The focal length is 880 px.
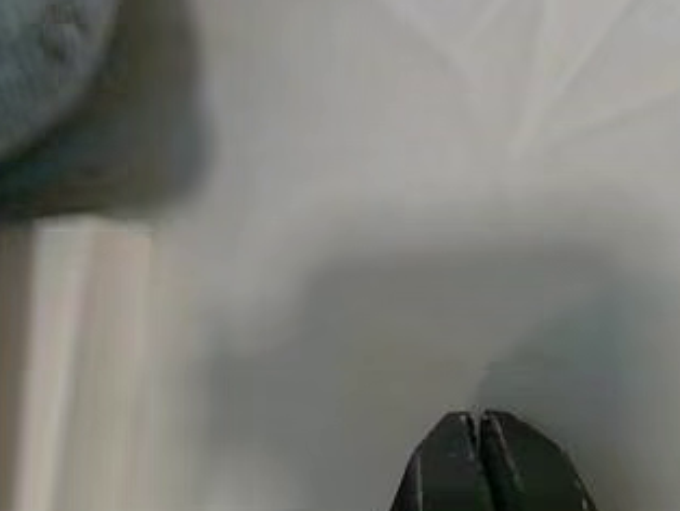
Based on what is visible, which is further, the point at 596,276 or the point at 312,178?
the point at 312,178

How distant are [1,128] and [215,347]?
0.150ft

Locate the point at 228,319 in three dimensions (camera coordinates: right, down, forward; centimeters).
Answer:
(-1.6, 0.9, 12.8)

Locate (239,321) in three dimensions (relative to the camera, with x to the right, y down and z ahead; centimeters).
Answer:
(-1.4, 1.0, 12.7)

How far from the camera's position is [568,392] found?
0.332ft

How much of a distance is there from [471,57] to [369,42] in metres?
0.017

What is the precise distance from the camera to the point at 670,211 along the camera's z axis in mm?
101

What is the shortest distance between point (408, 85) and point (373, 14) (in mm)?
13

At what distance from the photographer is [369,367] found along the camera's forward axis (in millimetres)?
115

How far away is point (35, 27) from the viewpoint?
12.3 centimetres

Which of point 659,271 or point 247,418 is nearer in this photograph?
point 659,271

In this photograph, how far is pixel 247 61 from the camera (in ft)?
0.454

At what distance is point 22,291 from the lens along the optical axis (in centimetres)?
12.9

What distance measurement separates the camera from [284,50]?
136 mm

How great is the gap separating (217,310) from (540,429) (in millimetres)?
51

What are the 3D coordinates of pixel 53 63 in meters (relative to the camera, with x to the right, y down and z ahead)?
(-0.039, -0.026, 0.127)

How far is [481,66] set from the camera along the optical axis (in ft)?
0.391

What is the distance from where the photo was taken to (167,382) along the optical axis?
0.130m

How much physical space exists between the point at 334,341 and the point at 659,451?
45mm
